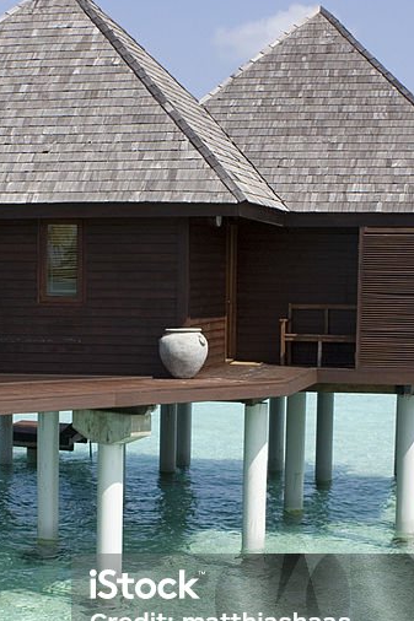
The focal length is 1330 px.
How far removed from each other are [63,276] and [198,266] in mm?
2069

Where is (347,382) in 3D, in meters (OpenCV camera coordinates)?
(2.28, 1.17, 21.74)

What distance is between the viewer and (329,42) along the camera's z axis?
24.7m

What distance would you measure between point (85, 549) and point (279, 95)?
8740 mm

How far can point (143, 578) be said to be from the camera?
2047 cm

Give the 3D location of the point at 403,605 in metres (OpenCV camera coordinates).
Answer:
(2.90, 4.35, 19.52)

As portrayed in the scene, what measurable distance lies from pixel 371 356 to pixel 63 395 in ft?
20.2

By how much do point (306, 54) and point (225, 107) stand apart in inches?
73.3

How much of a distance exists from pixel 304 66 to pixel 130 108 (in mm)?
5053

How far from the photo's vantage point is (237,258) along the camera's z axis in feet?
75.2

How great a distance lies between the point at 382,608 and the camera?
1936 centimetres

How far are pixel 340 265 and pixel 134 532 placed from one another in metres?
6.26

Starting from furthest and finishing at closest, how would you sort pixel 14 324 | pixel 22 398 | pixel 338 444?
pixel 338 444 → pixel 14 324 → pixel 22 398

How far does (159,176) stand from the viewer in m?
19.3

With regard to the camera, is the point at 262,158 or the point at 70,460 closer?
the point at 262,158

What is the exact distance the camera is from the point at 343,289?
22.5 meters

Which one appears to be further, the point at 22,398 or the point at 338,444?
the point at 338,444

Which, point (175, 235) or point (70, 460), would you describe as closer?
point (175, 235)

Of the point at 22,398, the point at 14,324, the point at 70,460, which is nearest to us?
the point at 22,398

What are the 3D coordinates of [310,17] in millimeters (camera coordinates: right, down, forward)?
(1918, -5456, 25357)

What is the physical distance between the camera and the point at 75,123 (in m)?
20.5

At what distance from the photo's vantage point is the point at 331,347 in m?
22.7

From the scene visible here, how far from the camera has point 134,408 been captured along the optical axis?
1860cm
